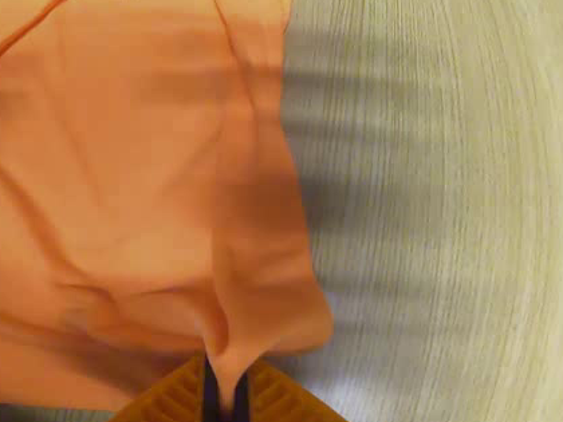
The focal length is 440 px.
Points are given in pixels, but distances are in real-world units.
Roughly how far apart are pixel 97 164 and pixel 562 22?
0.385 metres

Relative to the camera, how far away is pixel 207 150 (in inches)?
9.04

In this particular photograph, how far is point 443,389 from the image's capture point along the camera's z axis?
206 mm

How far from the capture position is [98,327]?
197 millimetres

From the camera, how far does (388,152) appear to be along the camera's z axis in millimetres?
241

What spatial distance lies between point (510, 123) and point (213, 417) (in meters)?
0.251

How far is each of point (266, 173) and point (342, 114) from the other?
64mm

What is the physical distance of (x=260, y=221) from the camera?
22.0 centimetres

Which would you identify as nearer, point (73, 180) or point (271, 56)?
point (73, 180)

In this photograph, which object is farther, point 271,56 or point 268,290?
point 271,56

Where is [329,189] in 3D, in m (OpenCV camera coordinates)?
(0.026, -0.013, 0.235)

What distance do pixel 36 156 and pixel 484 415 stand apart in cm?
31.5

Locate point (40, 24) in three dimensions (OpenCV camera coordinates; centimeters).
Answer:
(-17.1, -15.4, 24.9)

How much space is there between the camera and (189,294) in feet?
0.660

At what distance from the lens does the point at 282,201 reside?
0.225m

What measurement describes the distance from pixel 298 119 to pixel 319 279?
4.08 inches

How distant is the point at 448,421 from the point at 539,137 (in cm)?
20.3

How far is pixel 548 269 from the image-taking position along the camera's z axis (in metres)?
0.222

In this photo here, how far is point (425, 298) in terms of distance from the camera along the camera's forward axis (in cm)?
22.0

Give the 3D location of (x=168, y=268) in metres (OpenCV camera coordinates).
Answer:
(-0.056, 0.033, 0.208)

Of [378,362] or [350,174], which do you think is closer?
[378,362]
